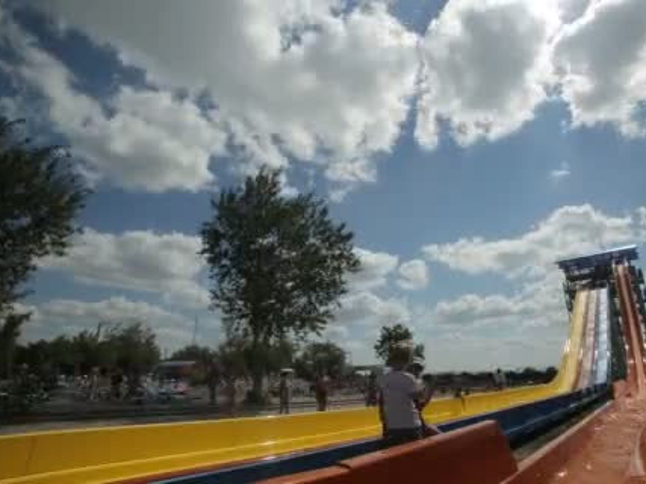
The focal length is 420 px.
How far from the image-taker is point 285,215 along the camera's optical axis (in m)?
24.3

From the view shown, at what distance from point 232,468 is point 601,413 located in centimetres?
934

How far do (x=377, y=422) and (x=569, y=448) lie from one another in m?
3.91

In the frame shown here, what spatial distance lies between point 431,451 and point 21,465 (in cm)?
378

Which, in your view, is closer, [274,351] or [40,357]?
[274,351]

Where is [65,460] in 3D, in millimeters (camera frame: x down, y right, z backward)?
(2131, -2475, -4395)

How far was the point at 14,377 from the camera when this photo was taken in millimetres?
17936

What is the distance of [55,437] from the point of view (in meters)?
4.40

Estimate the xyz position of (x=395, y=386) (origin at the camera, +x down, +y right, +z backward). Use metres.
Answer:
(1.44, 0.73, -4.15)

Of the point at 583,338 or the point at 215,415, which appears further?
the point at 583,338

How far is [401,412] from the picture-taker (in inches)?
161

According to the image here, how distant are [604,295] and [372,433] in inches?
1316

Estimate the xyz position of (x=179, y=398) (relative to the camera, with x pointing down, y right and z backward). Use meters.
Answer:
(9.16, -8.26, -25.70)

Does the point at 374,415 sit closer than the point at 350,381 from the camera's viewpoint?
Yes

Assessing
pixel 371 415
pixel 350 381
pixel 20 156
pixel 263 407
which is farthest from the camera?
pixel 350 381

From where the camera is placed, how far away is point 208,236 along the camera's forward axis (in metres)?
24.6

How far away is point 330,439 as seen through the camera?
22.2ft

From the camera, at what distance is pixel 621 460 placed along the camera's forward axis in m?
4.93

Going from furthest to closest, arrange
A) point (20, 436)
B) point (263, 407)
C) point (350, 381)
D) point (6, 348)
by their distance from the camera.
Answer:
point (350, 381) > point (6, 348) > point (263, 407) > point (20, 436)

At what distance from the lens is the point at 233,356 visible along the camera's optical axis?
24483 millimetres

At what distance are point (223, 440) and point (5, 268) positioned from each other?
1495 centimetres

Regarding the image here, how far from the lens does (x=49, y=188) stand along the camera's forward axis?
17.6 metres

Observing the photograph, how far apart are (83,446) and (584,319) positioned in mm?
31842
